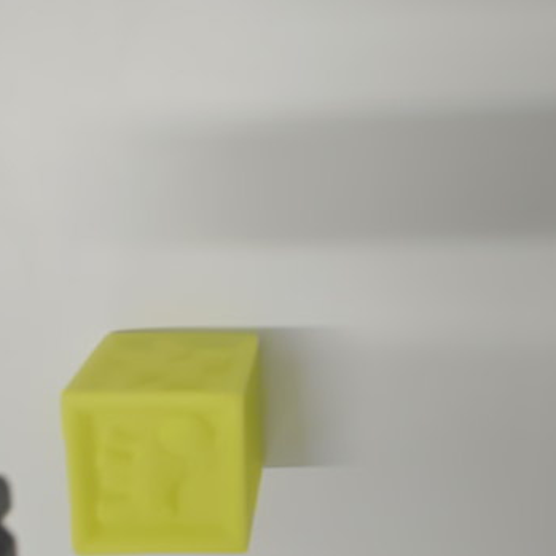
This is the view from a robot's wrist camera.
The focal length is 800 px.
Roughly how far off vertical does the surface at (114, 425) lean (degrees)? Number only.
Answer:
89
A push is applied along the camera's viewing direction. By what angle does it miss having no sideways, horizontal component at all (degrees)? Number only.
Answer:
14
